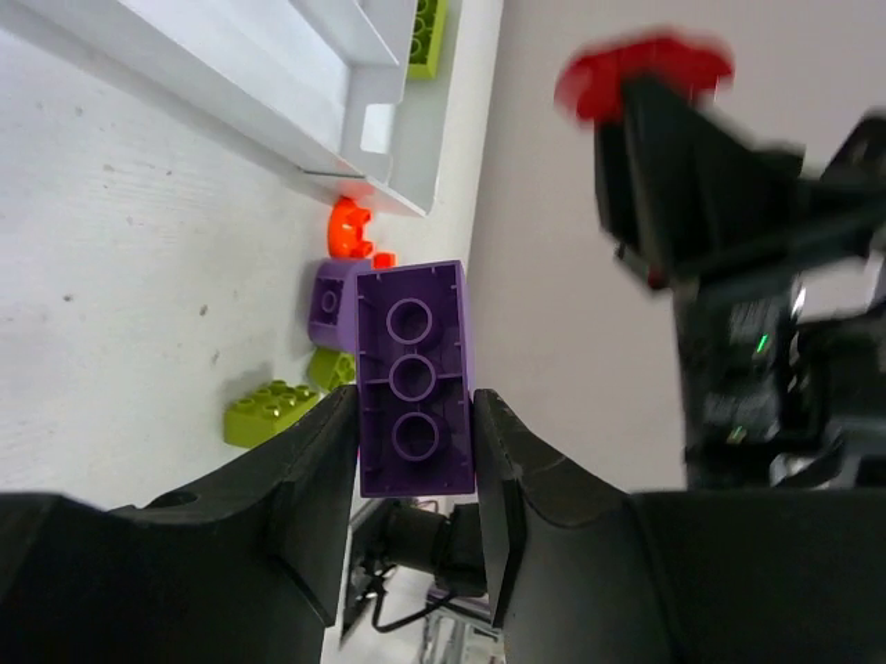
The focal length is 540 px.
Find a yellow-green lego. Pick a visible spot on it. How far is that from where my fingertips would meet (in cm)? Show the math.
Where the fingertips would meet: at (424, 398), depth ≈ 14.9 cm
Yellow-green lego: at (278, 404), depth ≈ 29.6 cm
Forward = object depth - fingertip depth = 29.6 - 14.9 = 14.7 cm
Right of the fingertips ≈ -8.6 cm
Down from the fingertips ≈ 1.9 cm
Straight-line distance = √(forward² + right² + down²) = √(14.7² + (-8.6)² + 1.9²) = 17.1 cm
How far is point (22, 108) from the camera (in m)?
0.163
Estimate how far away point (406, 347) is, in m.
0.152
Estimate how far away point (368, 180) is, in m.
0.310
